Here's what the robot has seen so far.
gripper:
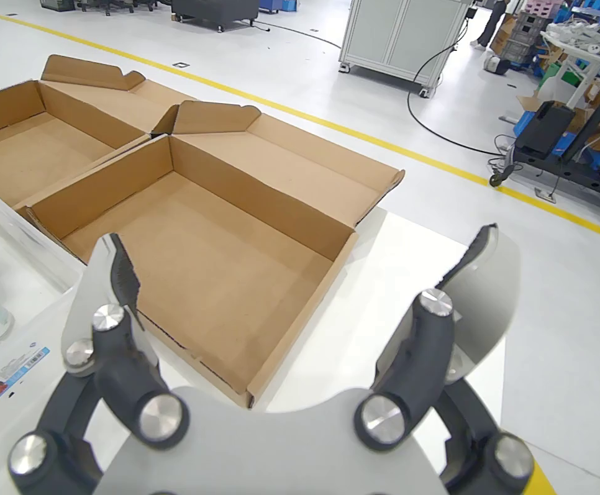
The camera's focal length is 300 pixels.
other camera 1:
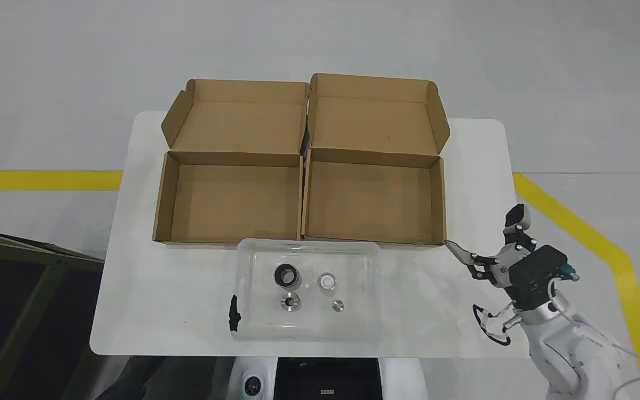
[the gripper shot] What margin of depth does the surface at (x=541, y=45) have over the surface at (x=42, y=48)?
by 1.25 m

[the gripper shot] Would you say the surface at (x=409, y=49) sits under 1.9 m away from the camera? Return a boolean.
False

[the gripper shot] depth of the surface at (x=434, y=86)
The camera is 2.49 m from the surface at (x=434, y=86).

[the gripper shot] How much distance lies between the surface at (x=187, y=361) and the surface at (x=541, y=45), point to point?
Somewhere around 5.29 m.

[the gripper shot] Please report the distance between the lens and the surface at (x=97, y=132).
I'd estimate 0.49 m.

